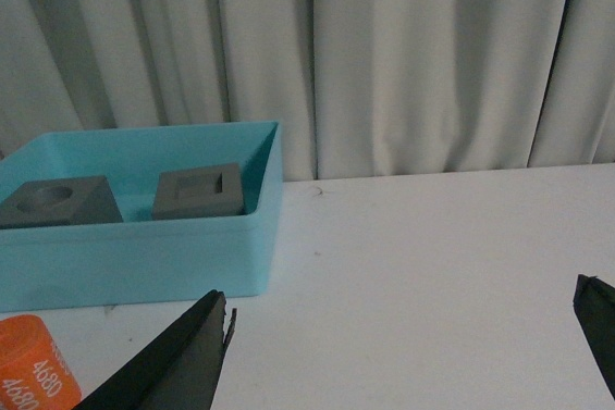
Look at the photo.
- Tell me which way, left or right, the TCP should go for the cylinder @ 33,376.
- left
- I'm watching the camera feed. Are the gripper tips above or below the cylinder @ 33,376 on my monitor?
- above
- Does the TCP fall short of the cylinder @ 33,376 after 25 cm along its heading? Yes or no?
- no
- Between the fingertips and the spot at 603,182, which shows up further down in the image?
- the fingertips
